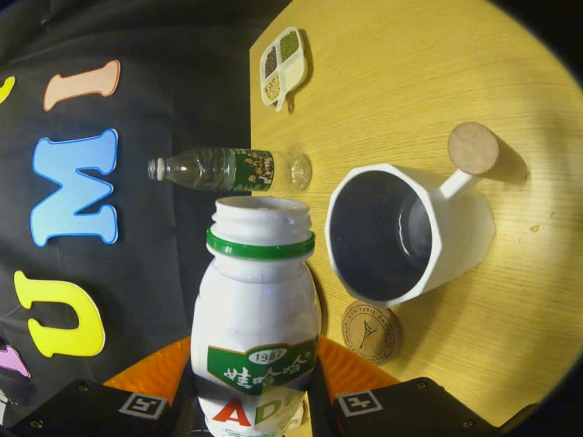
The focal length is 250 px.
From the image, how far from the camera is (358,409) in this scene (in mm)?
58

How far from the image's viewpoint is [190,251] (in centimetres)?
60.1

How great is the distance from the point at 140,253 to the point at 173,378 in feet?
1.890

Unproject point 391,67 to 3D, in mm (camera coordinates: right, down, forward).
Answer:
(108, -178, 201)

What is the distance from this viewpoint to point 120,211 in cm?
53.5

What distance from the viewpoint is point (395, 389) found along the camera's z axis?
0.067 m

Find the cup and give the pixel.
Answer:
(403,236)

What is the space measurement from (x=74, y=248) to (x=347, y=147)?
2.217ft

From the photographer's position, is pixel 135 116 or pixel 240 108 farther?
pixel 240 108

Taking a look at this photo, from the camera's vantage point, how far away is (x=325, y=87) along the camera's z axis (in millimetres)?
300

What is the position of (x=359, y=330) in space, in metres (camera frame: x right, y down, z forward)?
(0.084, 0.147, 0.264)

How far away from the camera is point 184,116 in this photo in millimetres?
605

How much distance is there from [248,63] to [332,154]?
0.643 metres

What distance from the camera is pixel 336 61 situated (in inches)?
10.62

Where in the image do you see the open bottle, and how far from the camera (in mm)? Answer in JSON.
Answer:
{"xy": [257, 318], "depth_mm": 83}

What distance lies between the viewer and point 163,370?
0.269 feet

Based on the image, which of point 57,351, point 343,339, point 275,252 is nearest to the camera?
point 275,252

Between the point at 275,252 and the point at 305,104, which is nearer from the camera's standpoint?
the point at 275,252

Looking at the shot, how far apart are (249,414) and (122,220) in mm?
616
